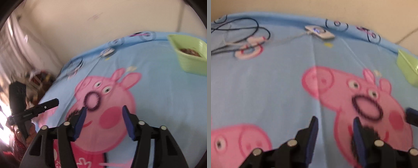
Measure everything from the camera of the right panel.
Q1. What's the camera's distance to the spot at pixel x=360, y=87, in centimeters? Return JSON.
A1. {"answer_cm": 23.1}

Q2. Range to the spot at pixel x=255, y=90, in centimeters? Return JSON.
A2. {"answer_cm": 17.4}

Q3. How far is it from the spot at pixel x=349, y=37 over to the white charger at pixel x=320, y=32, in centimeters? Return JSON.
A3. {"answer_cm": 12.1}

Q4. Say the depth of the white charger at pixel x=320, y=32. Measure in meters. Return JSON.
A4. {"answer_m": 0.349}

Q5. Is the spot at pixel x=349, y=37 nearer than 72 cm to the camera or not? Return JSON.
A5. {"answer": true}

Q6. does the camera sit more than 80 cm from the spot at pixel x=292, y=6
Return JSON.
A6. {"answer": false}

